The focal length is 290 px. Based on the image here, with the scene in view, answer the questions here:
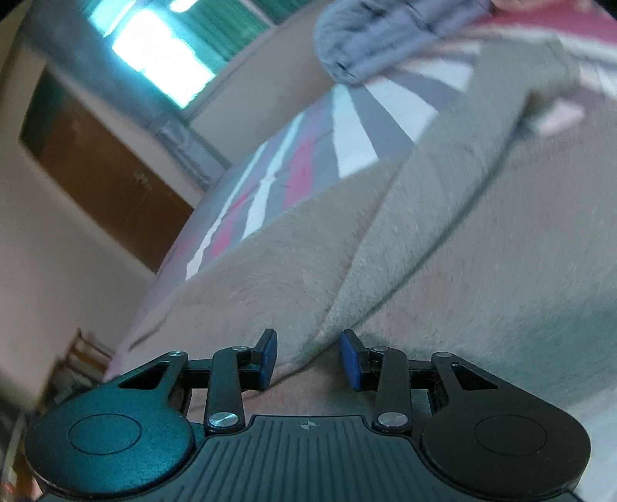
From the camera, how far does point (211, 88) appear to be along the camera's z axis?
1.280m

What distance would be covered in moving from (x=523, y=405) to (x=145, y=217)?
6.658ft

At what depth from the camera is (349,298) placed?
15.0 cm

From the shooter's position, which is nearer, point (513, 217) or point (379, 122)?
point (513, 217)

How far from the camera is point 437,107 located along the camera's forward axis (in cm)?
29.2

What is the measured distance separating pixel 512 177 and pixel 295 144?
0.543m

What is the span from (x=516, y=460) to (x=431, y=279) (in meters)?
0.111

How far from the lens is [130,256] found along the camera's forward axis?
6.610ft

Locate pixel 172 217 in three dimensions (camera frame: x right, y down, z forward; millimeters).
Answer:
(-891, -304, 1680)

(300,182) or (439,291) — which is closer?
(439,291)

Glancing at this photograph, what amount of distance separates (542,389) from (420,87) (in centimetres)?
45.9

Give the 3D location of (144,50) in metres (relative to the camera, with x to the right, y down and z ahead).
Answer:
(-0.989, -1.270, 1.128)

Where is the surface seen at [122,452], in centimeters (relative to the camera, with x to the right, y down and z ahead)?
(-3.7, 3.7, 3.8)

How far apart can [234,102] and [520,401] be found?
1.637 metres

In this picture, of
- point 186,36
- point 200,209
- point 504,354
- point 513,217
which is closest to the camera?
point 504,354

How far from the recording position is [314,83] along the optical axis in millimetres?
1277

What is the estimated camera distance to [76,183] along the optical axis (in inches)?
57.40

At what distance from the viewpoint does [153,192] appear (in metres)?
1.573

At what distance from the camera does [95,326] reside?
5.247 ft

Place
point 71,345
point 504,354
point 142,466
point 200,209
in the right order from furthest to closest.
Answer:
point 71,345
point 200,209
point 504,354
point 142,466

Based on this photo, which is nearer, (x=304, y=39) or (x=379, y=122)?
(x=379, y=122)

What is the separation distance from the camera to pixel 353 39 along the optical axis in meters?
0.534

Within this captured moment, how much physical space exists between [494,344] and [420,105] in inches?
13.70
